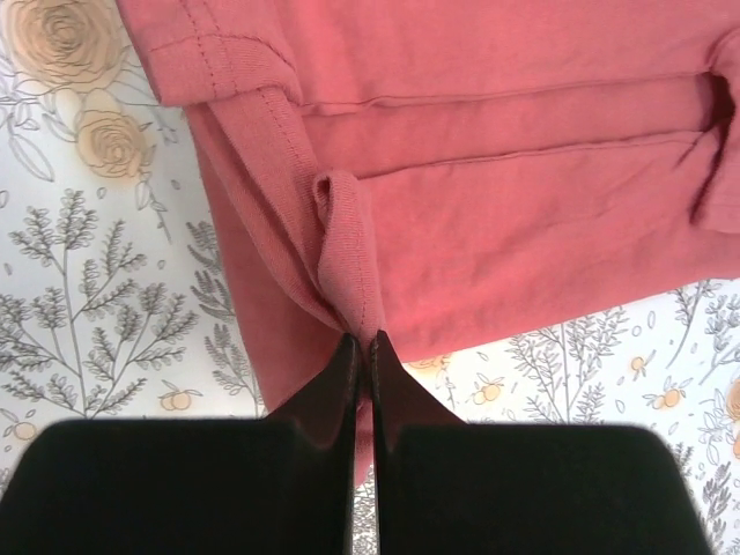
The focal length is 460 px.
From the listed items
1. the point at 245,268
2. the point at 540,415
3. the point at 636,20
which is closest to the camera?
the point at 245,268

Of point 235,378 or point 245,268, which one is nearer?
point 245,268

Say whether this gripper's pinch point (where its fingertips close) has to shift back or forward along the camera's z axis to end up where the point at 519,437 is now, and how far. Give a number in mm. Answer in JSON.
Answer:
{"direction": "back", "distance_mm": 116}

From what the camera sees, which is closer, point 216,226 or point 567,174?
point 216,226

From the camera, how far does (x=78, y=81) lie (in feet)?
0.58

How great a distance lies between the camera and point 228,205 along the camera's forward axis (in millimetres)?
180

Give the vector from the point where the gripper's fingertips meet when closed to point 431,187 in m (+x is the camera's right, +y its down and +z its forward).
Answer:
(0.030, -0.063, 0.060)

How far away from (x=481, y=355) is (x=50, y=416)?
215mm

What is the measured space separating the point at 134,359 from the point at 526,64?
0.736 feet

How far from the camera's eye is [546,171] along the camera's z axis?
21.9 centimetres

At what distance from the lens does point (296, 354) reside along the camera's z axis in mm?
188

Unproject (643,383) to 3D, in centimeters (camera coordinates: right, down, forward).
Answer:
(17.1, 6.3, 28.2)

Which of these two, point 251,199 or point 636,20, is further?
point 636,20

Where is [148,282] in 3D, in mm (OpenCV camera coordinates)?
(-99, 0, 202)

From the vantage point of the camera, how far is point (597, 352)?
10.52 inches

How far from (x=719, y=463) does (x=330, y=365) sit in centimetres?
34.8

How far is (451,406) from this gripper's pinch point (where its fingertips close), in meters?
0.13

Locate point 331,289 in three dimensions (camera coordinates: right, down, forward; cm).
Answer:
(-1.2, 0.2, 13.7)

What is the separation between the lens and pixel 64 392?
8.16 inches

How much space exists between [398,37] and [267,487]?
0.20m

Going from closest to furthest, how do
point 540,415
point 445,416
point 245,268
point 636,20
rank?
point 445,416
point 245,268
point 636,20
point 540,415

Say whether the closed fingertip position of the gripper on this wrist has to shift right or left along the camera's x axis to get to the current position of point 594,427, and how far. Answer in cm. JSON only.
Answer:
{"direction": "right", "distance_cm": 1.8}

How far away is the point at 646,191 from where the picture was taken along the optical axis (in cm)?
23.2

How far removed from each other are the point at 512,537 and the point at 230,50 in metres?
0.14

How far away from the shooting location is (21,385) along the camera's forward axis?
0.663 feet

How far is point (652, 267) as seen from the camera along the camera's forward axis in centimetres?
24.7
